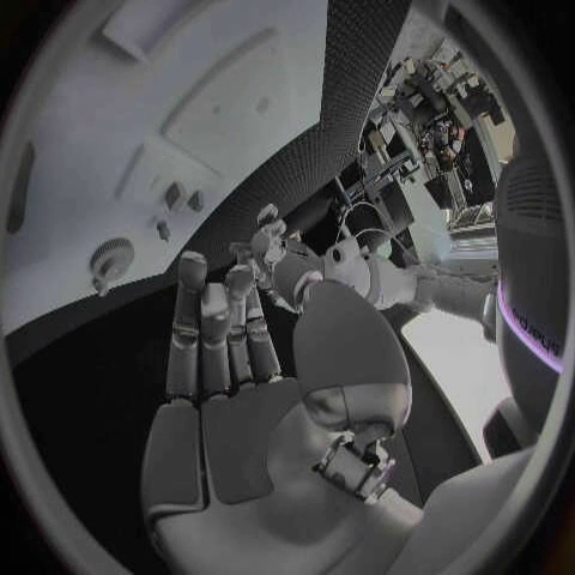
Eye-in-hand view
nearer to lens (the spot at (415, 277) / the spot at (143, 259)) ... the spot at (143, 259)
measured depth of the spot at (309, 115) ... 7.1 in
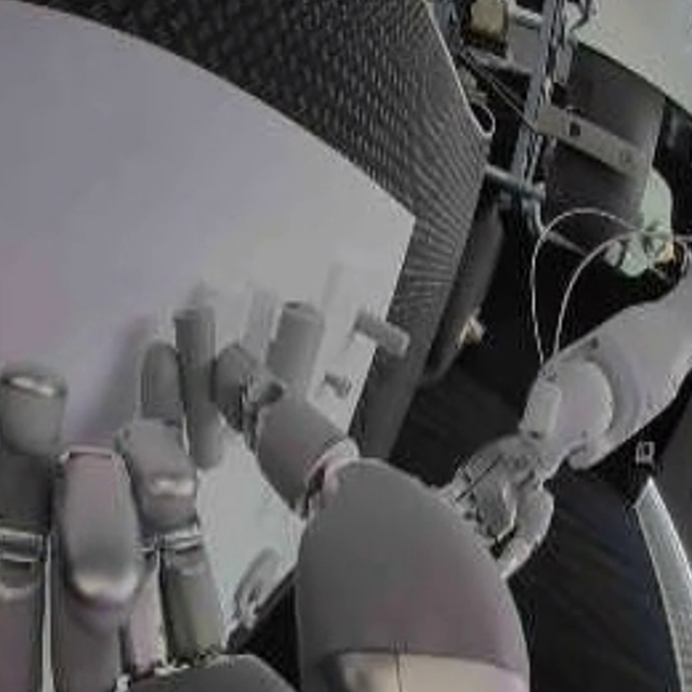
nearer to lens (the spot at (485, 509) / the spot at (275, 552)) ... the spot at (275, 552)
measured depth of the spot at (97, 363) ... 4.1 in
